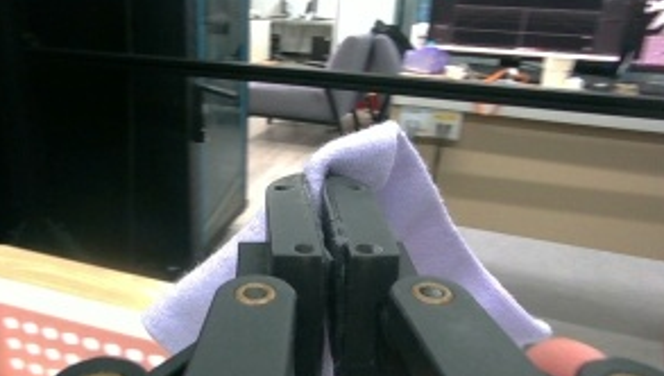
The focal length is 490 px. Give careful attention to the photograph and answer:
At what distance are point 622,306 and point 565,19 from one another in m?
1.008

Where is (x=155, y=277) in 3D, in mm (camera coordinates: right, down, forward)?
(-565, 286, 1517)

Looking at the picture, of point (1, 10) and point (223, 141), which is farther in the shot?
point (223, 141)

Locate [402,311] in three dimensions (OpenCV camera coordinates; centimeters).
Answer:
(0.9, 1.7, 6.9)

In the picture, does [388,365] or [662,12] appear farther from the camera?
[662,12]

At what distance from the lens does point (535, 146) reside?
1.387m

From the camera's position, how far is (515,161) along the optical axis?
1.410m

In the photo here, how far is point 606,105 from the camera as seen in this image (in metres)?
0.983

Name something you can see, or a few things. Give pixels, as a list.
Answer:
- lavender cloth [429,227]

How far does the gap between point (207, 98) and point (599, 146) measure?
43.93 inches

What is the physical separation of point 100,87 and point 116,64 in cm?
12.3

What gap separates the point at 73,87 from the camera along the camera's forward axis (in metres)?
1.269

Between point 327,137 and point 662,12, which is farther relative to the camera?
point 327,137

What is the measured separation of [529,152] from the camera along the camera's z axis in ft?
4.582

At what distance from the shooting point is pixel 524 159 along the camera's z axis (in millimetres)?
1405

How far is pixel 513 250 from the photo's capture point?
7.238ft

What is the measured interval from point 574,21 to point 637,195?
58.6 cm

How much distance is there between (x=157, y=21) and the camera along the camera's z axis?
127.5 centimetres
